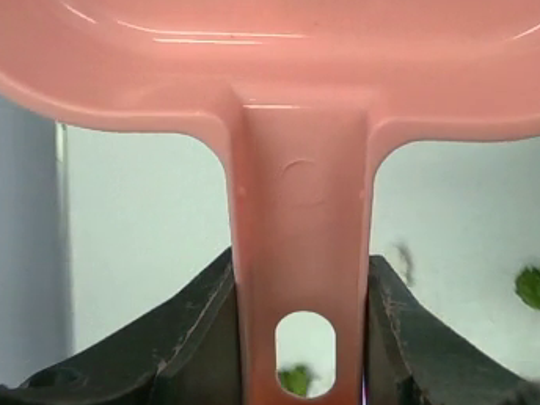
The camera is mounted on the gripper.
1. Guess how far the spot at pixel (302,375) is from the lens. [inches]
It's roughly 20.1in from the lens.
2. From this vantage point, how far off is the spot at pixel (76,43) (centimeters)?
12.4cm from the camera.
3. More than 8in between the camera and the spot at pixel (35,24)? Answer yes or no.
No.
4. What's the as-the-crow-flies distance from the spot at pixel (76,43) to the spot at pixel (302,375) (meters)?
About 0.430m, straight-line.
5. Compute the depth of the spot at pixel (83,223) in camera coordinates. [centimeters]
Close to 67.1cm.
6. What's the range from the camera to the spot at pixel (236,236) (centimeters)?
11.6cm.
